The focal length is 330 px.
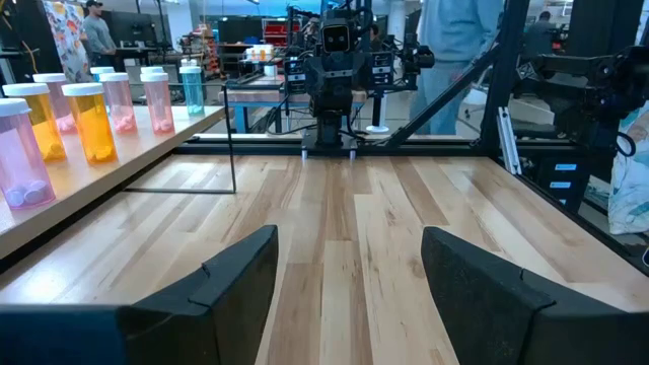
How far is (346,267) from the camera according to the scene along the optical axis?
1.250 feet

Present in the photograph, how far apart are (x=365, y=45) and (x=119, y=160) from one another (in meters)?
0.447

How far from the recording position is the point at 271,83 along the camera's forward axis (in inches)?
74.23

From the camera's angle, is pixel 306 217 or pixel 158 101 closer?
pixel 158 101

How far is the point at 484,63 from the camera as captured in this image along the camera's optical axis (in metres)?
0.662

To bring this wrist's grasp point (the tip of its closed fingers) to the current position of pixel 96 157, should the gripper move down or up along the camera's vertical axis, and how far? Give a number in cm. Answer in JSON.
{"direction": "up", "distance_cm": 4.2}

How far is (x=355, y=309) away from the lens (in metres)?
0.322

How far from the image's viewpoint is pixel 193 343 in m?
0.049

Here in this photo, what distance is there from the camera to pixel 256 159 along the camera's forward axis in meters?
0.721

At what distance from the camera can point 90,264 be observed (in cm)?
38.5

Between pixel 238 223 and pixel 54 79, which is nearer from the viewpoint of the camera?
pixel 54 79

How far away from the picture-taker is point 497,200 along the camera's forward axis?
0.539 metres

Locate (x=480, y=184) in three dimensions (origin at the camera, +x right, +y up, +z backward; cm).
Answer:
(28.2, 0.2, -60.1)

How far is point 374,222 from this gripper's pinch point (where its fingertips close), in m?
0.370

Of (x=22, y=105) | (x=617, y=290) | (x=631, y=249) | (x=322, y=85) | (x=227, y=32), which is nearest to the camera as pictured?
(x=22, y=105)

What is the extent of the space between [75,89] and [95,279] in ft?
0.723

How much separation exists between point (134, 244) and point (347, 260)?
0.276 meters

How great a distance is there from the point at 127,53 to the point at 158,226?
5.288 m

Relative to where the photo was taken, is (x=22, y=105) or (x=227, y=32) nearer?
(x=22, y=105)

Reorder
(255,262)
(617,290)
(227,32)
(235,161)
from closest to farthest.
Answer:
1. (255,262)
2. (617,290)
3. (235,161)
4. (227,32)

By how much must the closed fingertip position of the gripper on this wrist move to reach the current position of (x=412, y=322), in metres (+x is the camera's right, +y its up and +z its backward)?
(0.070, -0.110, -0.196)

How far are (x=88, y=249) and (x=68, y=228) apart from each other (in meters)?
0.081

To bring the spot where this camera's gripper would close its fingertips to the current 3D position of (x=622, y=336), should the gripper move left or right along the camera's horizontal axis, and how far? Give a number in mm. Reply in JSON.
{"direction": "right", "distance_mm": 30}

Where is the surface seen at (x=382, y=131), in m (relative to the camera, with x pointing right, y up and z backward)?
(0.135, 0.130, -0.789)

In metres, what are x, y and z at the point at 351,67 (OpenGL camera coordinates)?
(0.043, 0.204, -0.566)

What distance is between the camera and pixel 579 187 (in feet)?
2.442
